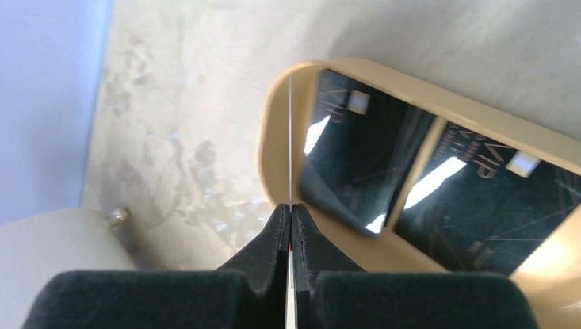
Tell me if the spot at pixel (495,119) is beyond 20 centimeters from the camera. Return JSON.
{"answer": false}
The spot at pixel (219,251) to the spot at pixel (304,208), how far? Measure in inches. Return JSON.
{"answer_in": 9.9}
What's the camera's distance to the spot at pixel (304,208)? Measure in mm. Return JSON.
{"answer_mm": 139}
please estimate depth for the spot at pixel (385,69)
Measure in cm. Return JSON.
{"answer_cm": 17.4}
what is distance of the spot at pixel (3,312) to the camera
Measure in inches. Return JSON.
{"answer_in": 13.1}
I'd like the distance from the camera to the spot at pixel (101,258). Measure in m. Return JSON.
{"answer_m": 0.421}
